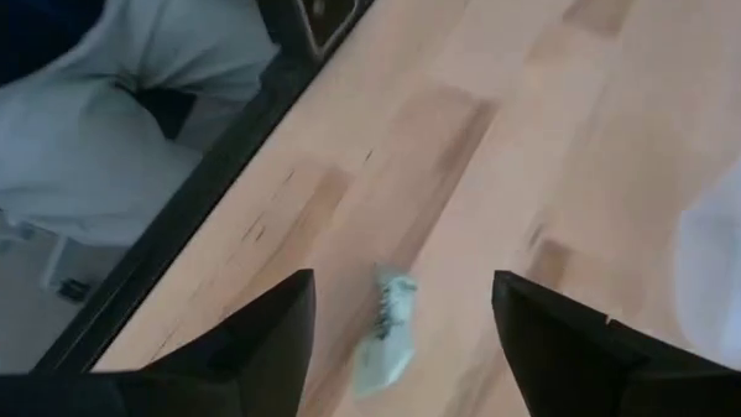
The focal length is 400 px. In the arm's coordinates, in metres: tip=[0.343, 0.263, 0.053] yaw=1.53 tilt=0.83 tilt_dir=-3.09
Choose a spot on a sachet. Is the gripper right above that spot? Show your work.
Sachet: at (387, 333)
Going straight down, the gripper lands at: (412, 321)
Gap right in the picture ~ -0.009 m
Gap up in the picture ~ -0.005 m
Picture right, in the arm's axes = (cos(yaw), sin(yaw)) = (cos(1.53), sin(1.53)) = (0.041, 0.999)
Picture up, in the arm's axes = (-sin(yaw), cos(yaw)) = (-0.999, 0.041)
Move = gap right * picture right + gap up * picture up = -0.009 * (0.041, 0.999) + (-0.005) * (-0.999, 0.041) = (0.005, -0.009) m
New position = tip + move = (0.343, 0.263) + (0.005, -0.009) = (0.348, 0.254) m
Distance to move = sqrt(0.005**2 + (-0.009)**2) = 0.010 m
Lined up (within 0.02 m)? 0.010 < 0.02, so yes
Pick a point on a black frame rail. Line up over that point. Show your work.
Black frame rail: at (204, 204)
Going straight down, the gripper lands at: (412, 321)
Gap right in the picture ~ -0.096 m
Gap up in the picture ~ 0.058 m
Picture right, in the arm's axes = (cos(yaw), sin(yaw)) = (cos(1.53), sin(1.53)) = (0.041, 0.999)
Picture up, in the arm's axes = (-sin(yaw), cos(yaw)) = (-0.999, 0.041)
Move = gap right * picture right + gap up * picture up = -0.096 * (0.041, 0.999) + 0.058 * (-0.999, 0.041) = (-0.062, -0.094) m
New position = tip + move = (0.343, 0.263) + (-0.062, -0.094) = (0.281, 0.169) m
Distance to move = sqrt((-0.062)**2 + (-0.094)**2) = 0.113 m
Already lined up (within 0.02 m)? 0.113 >= 0.02, so no
